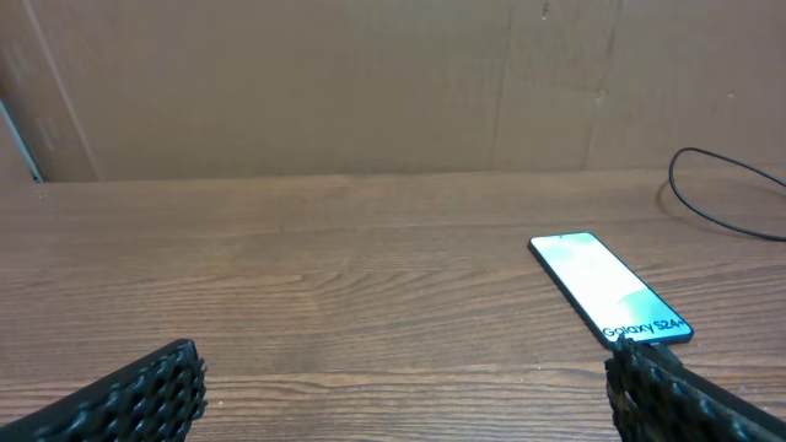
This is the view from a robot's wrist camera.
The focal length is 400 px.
- the phone at [618, 305] along-axis offset from the fingertips: 207mm
- lateral correction for the phone at [618, 305]: Right
